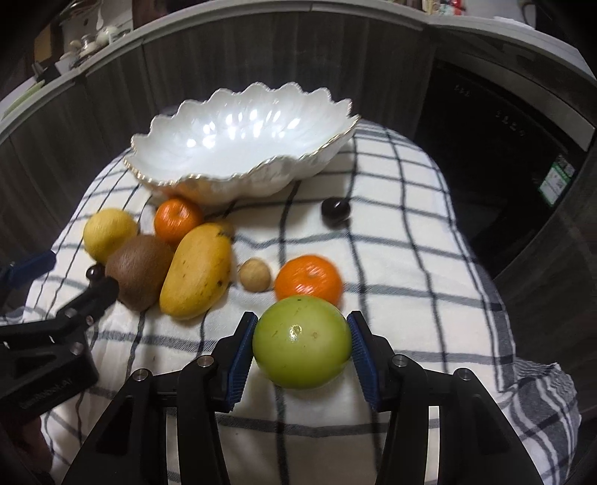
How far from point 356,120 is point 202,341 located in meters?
0.250

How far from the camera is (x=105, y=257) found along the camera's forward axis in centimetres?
15.9

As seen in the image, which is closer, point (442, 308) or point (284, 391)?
point (284, 391)

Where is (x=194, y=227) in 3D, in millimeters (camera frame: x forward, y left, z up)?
(182, 92, 25)

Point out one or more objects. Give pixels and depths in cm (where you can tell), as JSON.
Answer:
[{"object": "black appliance", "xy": [503, 149]}, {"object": "green apple", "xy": [302, 341], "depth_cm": 8.6}]

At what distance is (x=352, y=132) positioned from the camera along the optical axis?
8.44 inches

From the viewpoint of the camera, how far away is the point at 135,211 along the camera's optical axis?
228 millimetres

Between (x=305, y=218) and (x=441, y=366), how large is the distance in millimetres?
177

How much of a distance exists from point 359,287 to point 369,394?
111 mm

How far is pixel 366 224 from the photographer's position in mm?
215

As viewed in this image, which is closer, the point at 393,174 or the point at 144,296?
the point at 144,296

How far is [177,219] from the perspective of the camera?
0.173 m

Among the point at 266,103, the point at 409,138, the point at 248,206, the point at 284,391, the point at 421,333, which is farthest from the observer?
the point at 409,138

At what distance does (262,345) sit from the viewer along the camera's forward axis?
9.1 cm

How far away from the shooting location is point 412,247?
199mm

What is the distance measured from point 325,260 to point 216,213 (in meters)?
0.134

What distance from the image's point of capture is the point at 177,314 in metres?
0.140

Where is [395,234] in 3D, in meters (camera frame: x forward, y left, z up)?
(0.208, -0.091, 0.022)
